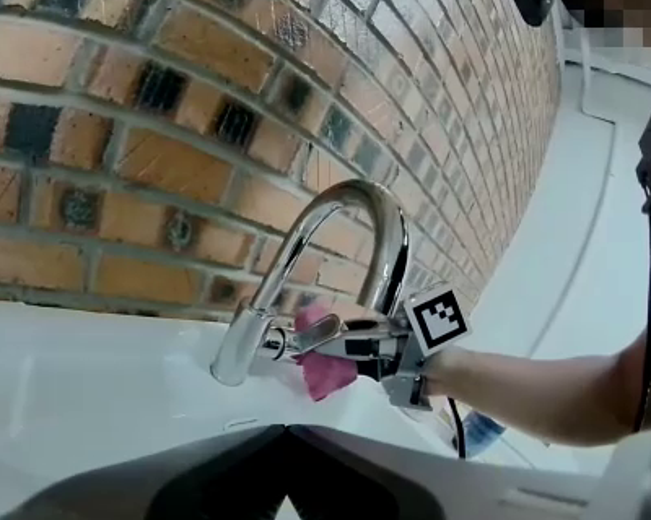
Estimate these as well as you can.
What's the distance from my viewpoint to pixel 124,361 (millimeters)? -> ~188 millimeters
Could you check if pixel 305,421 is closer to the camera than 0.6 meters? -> yes
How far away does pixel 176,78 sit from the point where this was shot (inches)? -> ~6.8 inches
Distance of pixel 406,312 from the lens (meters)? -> ~0.274 meters
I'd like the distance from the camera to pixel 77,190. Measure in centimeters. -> ~14.9 centimeters
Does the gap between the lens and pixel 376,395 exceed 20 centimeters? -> yes
